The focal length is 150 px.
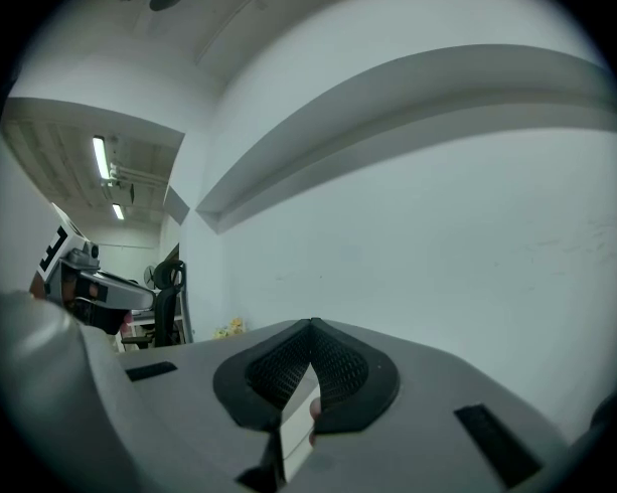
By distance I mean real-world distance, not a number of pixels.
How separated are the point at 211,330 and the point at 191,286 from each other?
29.0 cm

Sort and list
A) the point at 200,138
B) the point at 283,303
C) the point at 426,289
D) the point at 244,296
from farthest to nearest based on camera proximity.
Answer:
the point at 200,138 > the point at 244,296 > the point at 283,303 > the point at 426,289

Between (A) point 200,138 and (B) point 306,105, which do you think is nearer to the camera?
(B) point 306,105

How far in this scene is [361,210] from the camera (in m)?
0.376

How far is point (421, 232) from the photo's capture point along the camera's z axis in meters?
0.289

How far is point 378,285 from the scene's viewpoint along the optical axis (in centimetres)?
33.9

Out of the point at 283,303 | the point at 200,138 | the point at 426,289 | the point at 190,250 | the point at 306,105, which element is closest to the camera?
the point at 426,289

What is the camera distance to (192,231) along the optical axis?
2.564 ft

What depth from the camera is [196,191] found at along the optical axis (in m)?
0.817

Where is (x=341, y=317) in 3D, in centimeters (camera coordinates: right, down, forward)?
(9.0, 19.3, 38.7)

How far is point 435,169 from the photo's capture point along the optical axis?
26.9 cm

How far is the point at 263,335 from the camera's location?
75 mm

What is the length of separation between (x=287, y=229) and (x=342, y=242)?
21.4 centimetres

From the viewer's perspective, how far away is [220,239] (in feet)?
2.849

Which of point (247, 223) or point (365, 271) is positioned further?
point (247, 223)

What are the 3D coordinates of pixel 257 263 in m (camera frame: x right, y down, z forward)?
(-0.217, 0.070, 0.623)

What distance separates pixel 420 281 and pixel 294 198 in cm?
44.9

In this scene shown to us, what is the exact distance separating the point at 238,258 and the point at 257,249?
0.566ft

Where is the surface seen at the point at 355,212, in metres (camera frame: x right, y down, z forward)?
(0.125, -0.089, 0.386)

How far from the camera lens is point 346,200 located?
1.321 feet

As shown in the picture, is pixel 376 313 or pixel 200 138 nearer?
pixel 376 313

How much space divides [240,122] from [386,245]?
2.508 feet

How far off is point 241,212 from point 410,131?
765 mm
